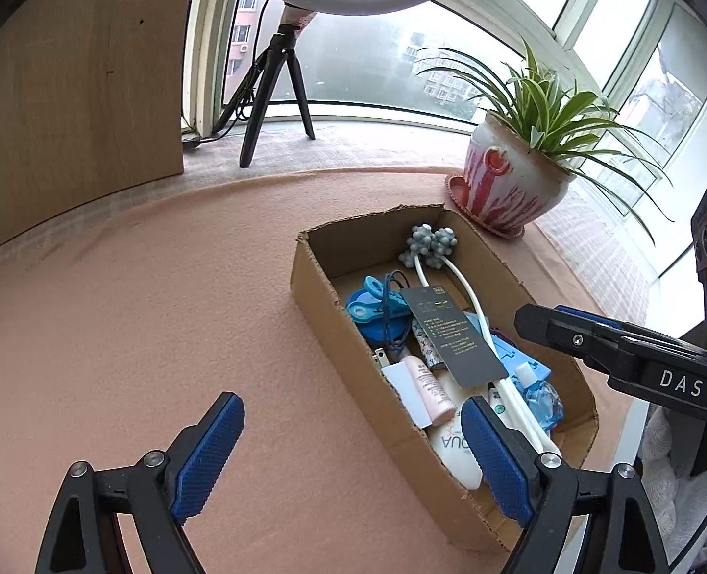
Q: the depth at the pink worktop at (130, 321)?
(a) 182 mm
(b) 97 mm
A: a
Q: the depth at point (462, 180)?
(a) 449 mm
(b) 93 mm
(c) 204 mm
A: a
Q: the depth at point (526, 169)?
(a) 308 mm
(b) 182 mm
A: a
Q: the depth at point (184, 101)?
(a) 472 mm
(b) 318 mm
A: b
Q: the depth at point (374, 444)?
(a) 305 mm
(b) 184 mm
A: b
